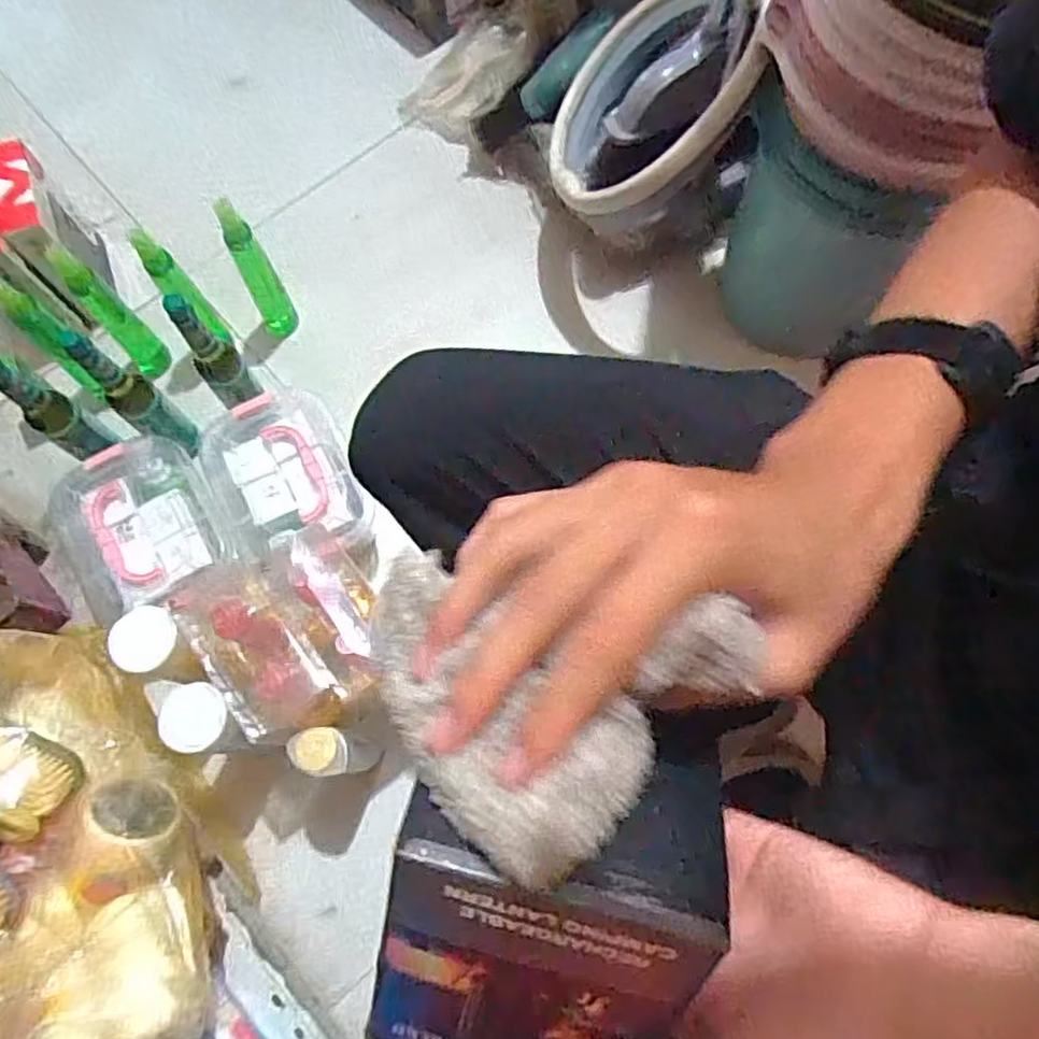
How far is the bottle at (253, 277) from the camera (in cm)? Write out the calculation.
Opposite edges: (222, 198), (289, 337)
Real size ~ 18.1 cm
Size in pixels = sqrt((289 - 222)**2 + (337 - 198)**2) = 154 px
Focal length ~ 740 px
Distance from the camera = focal length * real size / size in pixels = 740 * 18.1 / 154 = 87.0 cm
